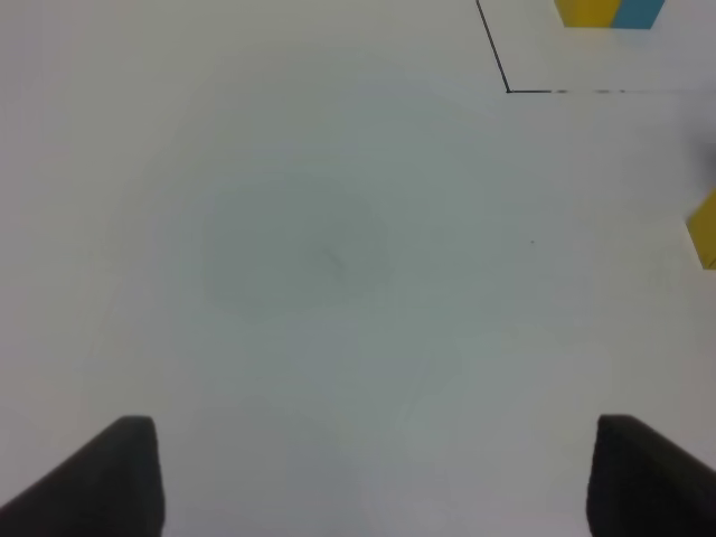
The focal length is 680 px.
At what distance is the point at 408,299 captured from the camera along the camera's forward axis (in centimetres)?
41.0

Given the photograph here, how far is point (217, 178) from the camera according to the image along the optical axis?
453 millimetres

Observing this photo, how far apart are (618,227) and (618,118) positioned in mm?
106

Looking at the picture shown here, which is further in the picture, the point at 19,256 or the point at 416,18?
the point at 416,18

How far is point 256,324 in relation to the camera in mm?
393

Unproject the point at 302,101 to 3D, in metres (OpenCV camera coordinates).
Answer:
(-0.040, -0.120, 0.500)

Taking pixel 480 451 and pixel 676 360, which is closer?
pixel 480 451

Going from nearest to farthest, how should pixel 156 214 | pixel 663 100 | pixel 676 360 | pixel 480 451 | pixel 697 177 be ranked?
pixel 480 451, pixel 676 360, pixel 156 214, pixel 697 177, pixel 663 100

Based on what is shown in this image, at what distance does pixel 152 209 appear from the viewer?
43.5 centimetres

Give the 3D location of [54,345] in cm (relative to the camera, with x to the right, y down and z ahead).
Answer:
(-16.6, 4.4, 37.6)

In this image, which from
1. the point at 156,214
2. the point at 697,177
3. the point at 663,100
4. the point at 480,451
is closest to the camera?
the point at 480,451

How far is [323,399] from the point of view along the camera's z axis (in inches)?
14.54

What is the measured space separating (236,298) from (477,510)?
0.581 feet

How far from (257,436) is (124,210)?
174mm

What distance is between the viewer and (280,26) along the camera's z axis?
546 mm

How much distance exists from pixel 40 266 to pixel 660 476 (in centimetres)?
38.5

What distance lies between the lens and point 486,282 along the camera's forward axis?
42.1 cm

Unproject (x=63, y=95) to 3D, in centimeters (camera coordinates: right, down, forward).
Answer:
(-20.8, -12.0, 48.6)

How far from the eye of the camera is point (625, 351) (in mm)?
400

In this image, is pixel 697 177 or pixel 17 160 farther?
pixel 697 177

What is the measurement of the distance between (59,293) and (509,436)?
26.5 centimetres

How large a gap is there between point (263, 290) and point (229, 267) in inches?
1.04

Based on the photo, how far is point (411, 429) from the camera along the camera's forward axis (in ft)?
1.19
